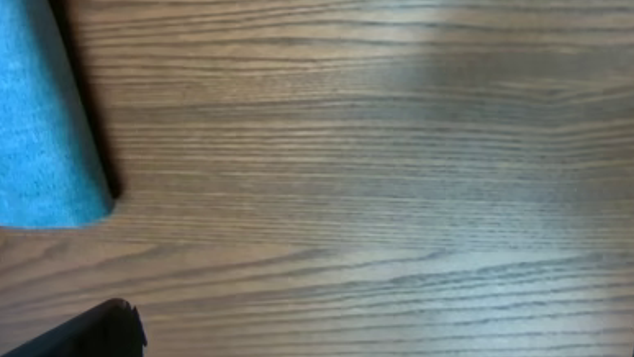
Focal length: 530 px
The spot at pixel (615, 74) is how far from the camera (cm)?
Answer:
23.4 centimeters.
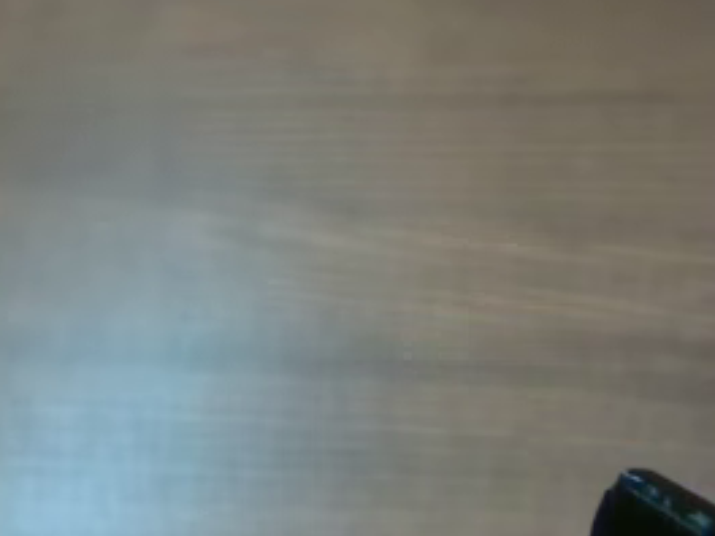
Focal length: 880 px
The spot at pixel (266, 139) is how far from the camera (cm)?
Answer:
46.5 centimeters.
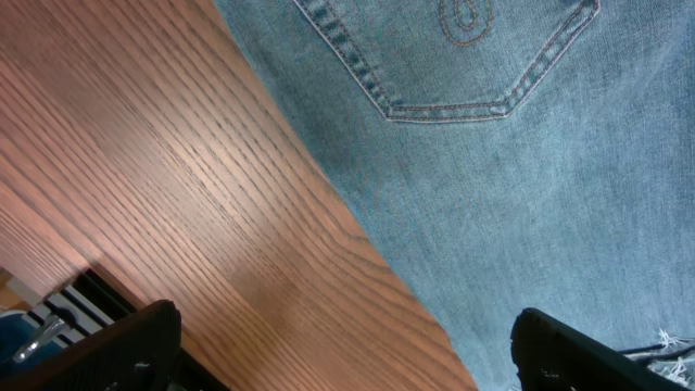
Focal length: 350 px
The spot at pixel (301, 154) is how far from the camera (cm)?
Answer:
21.8 centimeters.
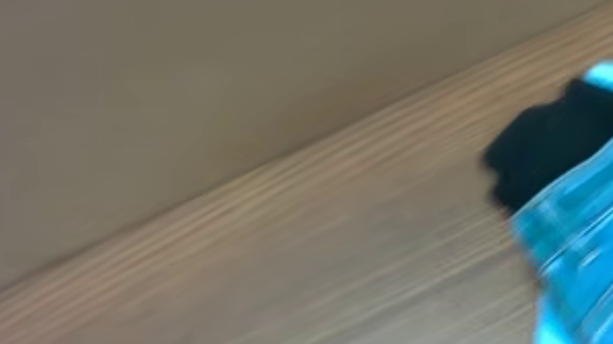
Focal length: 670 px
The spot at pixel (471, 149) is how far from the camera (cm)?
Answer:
51.0 centimeters.
